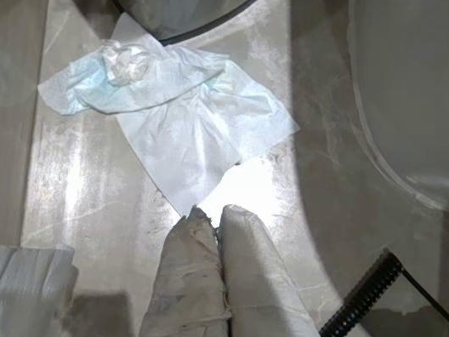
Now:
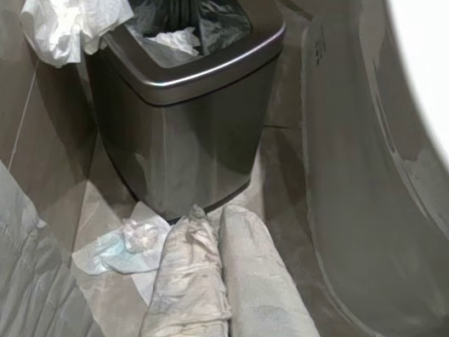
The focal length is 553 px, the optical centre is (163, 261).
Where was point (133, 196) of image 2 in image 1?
[116, 3]
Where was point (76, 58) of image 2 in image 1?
out of view
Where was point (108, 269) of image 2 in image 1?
[86, 107]
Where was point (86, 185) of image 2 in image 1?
out of view
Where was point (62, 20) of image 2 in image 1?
out of view
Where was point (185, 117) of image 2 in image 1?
out of view
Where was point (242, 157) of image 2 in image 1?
out of view
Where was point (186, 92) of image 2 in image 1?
out of view
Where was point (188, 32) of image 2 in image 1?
out of view
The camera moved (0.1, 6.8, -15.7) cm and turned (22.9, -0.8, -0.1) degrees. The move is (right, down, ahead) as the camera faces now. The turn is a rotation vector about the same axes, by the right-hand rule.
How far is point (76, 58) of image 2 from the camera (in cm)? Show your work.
Same point in image 1: out of view, so can't triangulate
Estimated depth ≈ 54.8 cm
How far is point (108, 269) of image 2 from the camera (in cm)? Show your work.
Same point in image 1: (86, 107)
Lens distortion: small
Corrected for the turn = (86, 107) rotated by (-22.9, 0.8, 0.1) degrees = (96, 332)
Shift in y = 332 - 269 = 63 px
Pixels from centre = 332 - 261 = 71 px
Depth = (focal length × move down - pixels from centre × move ahead) / shift = (553 × 6.8 - 71 × (-15.7)) / 63 = (3760.4 - (-1114.7)) / 63 = 4875.1 / 63 = 77.4 cm
